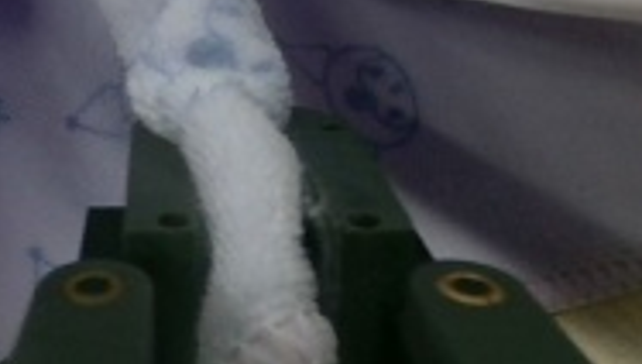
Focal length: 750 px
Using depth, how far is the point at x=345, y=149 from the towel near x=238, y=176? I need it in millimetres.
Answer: around 17 millimeters
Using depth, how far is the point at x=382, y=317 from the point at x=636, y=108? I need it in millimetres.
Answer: around 55 millimeters
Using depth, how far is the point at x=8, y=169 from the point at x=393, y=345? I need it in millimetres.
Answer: around 100 millimeters
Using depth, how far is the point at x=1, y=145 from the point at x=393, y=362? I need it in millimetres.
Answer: around 102 millimeters
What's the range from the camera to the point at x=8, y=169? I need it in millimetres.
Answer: around 150 millimeters
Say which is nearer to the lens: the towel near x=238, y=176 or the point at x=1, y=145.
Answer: the towel near x=238, y=176
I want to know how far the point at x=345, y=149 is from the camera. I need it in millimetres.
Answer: around 98 millimeters
